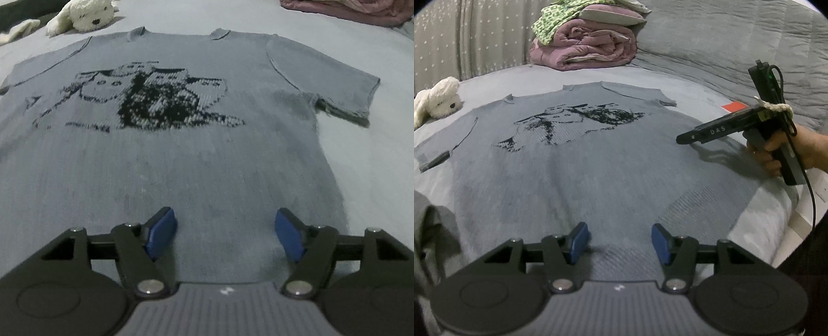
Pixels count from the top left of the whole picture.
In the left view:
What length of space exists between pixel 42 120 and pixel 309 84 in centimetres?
30.9

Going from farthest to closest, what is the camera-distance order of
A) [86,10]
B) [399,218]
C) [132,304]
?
[86,10] > [399,218] > [132,304]

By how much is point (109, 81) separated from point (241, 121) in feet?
0.599

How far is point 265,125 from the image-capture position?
210mm

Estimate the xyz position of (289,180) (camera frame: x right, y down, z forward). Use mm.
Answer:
(56, 9, 165)

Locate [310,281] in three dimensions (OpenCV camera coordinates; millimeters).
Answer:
(28, 32, 60)

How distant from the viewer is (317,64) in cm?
30.6

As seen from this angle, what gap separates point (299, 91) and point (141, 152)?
17.8cm

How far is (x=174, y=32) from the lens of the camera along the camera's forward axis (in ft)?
1.466

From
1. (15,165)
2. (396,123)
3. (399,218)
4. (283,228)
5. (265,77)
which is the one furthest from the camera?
(265,77)

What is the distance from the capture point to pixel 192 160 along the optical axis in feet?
0.608

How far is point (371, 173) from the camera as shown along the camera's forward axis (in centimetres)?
17.4

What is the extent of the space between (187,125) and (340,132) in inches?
5.57

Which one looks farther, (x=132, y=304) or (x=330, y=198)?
(x=330, y=198)

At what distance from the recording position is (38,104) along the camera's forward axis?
0.262m

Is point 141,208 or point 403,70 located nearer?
point 141,208

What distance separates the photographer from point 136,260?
7.4 centimetres

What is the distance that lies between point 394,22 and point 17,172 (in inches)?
40.60

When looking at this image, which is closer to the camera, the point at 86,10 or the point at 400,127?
the point at 400,127

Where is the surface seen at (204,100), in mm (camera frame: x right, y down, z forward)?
(-3, -66, 244)

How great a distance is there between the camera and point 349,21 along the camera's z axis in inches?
23.23

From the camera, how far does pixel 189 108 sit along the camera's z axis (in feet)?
0.772
